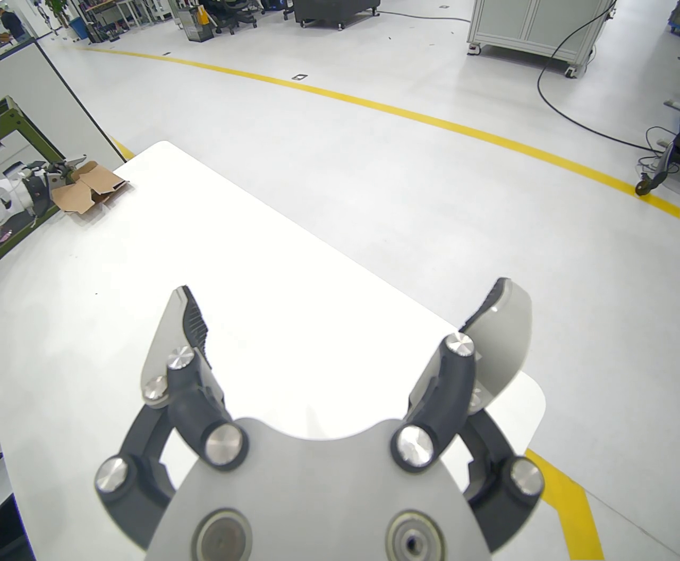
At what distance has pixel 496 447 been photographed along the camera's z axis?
0.070 metres

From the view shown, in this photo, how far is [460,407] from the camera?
0.203 feet

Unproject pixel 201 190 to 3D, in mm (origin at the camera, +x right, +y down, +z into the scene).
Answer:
(-295, -160, 547)

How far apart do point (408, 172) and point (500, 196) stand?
0.492 m

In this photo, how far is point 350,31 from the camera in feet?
9.424

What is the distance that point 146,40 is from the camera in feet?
9.019

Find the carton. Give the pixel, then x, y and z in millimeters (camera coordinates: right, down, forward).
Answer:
(88, 189), at (-564, -169, 541)

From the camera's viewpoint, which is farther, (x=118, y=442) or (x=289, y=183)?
(x=289, y=183)

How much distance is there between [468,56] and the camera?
2.283m

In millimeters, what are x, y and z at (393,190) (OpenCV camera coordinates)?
(308, -393, 1356)

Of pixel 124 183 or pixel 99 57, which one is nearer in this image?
pixel 124 183

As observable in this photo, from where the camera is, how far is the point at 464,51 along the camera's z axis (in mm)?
2354

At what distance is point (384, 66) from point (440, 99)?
77.9 cm

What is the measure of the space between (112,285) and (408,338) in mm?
520

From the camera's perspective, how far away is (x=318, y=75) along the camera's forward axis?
221.5 centimetres

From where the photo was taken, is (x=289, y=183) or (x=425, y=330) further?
(x=289, y=183)

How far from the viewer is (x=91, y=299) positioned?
0.433 metres

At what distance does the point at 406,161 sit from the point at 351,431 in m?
1.485
